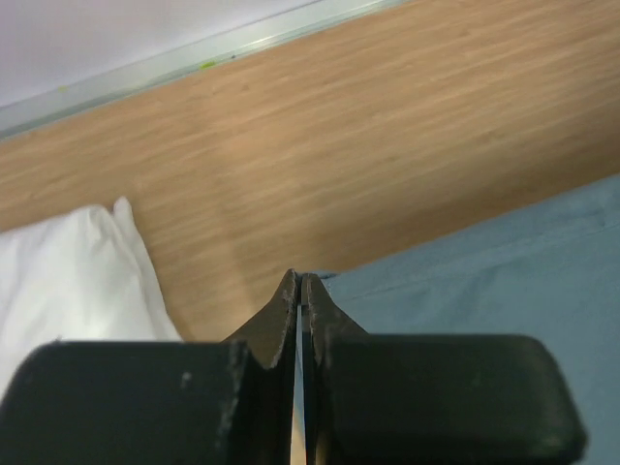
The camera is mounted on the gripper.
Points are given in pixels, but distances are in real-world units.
Straight-line distance, point (144,221) to point (161,105): 11.6 cm.
The range from the camera to point (458,431) is 3.0 cm.
Point (31,87) appears at a camera distance of 36.8 cm.
Point (339,122) sits 37.9 cm from the camera.
In this image, the depth of point (144,221) is roughly 36.6 cm.
Point (293,63) is at a depth of 38.1 cm.
